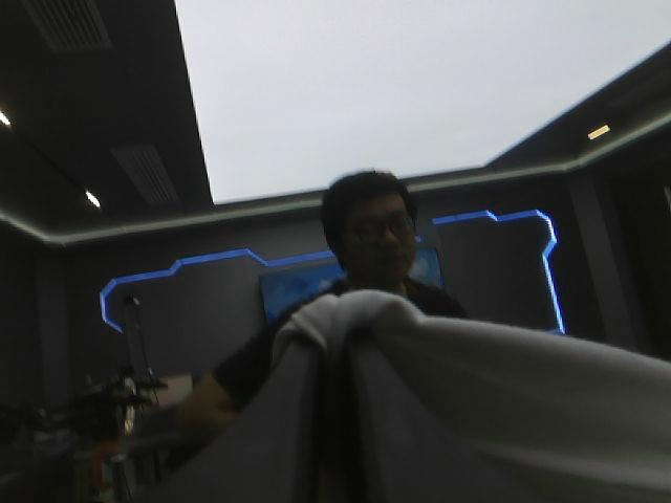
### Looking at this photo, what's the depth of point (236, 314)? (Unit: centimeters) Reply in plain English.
Point (236, 314) lies at roughly 487.3 centimeters from the camera.

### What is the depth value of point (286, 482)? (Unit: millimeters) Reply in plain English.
From the viewpoint of this photo, point (286, 482) is 61 millimeters away.

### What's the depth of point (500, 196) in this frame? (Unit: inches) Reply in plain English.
Relative to the camera, point (500, 196) sits at a depth of 204.3 inches.

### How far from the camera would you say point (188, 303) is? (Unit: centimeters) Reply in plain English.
Looking through the camera, point (188, 303) is about 488.8 centimeters away.

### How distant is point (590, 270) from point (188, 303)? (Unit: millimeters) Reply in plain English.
The estimated distance from point (590, 270) to point (188, 303) is 3840 millimeters.

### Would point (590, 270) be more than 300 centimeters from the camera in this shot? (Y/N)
Y.

